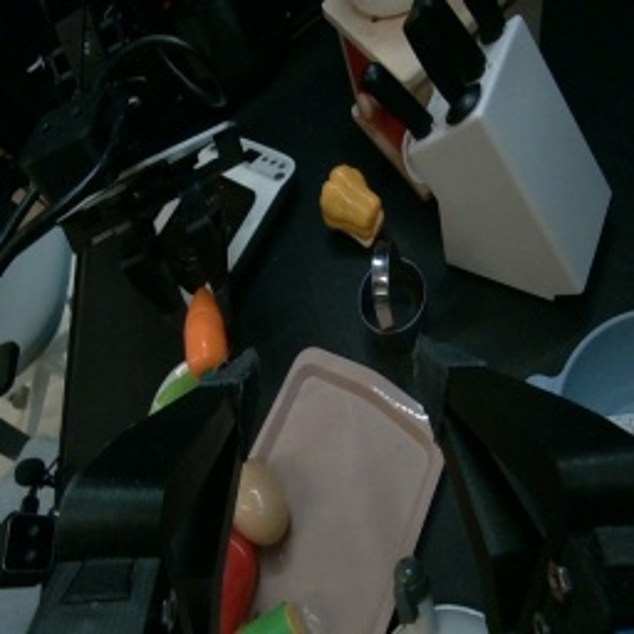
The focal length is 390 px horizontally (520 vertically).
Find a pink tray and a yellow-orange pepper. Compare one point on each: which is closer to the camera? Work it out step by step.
Pink tray: pixel (357, 461), depth ≈ 31.8 cm
Yellow-orange pepper: pixel (347, 206), depth ≈ 37.6 cm
Compare the depths: 31.8 < 37.6
Answer: pink tray
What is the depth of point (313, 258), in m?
0.42
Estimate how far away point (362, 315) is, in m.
0.33
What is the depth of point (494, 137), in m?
0.24
